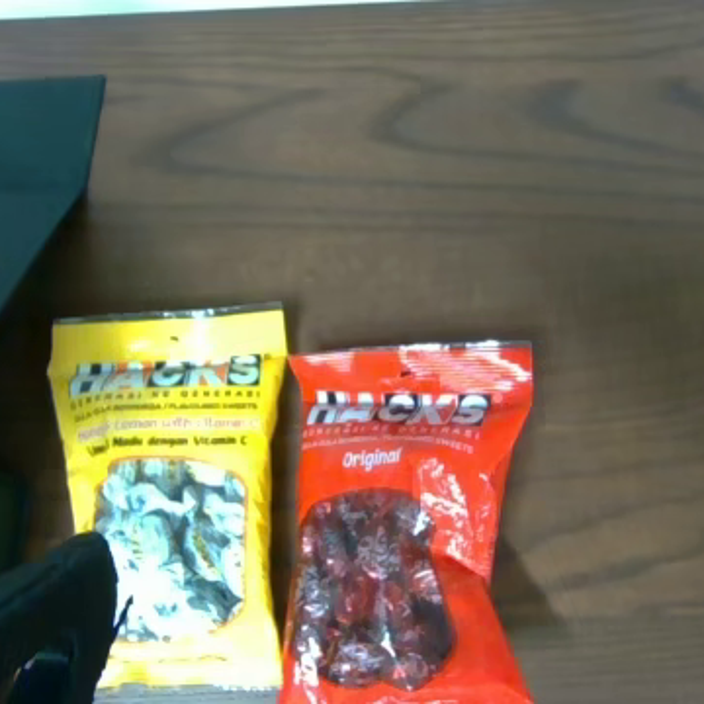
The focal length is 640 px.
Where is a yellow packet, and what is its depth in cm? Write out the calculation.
Position in the image: (167, 378)
Opposite edges: (71, 495), (268, 495)
Apparent size = 268 - 71 = 197 px
Physical size ≈ 9.3 cm
Depth = focal length × physical size / apparent size = 640 × 9.3 / 197 = 30.2 cm
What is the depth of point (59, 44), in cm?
39.4
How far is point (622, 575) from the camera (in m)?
0.288
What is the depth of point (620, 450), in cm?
30.5
